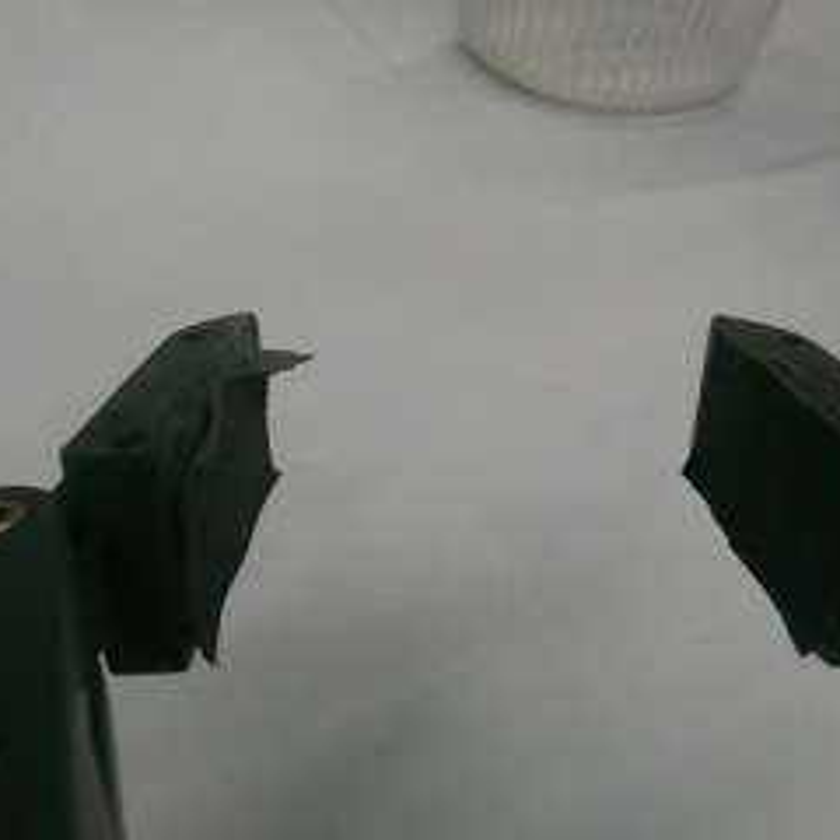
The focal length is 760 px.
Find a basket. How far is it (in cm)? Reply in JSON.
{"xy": [621, 47], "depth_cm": 26.7}
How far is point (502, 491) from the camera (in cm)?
16.8
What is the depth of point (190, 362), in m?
0.091
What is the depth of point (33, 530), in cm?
7.0
